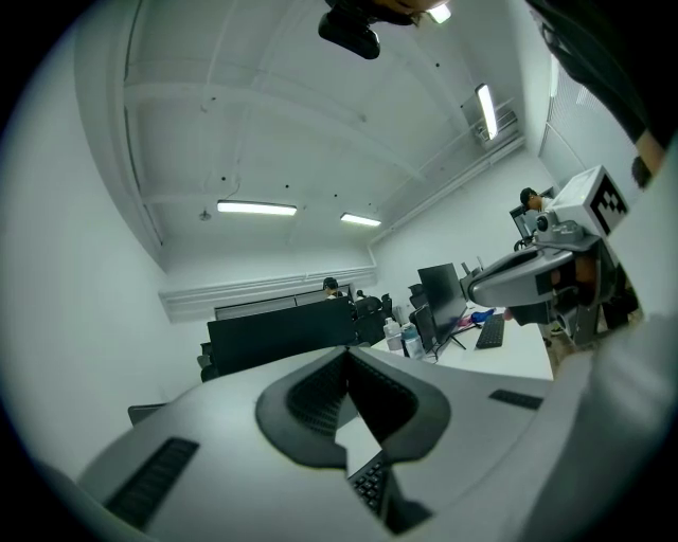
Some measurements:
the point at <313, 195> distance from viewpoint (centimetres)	300
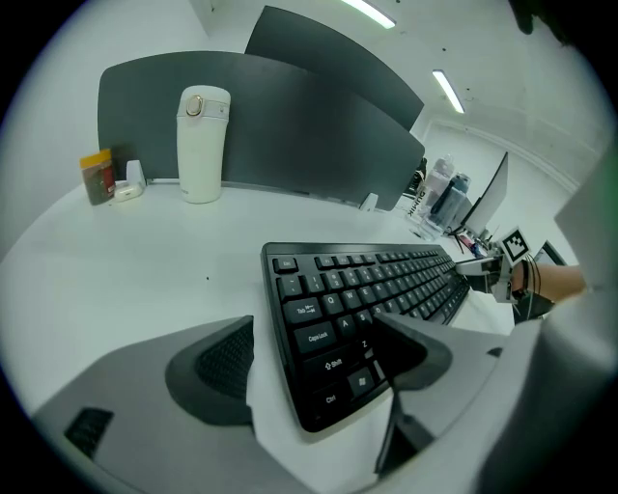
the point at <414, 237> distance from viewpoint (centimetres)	39
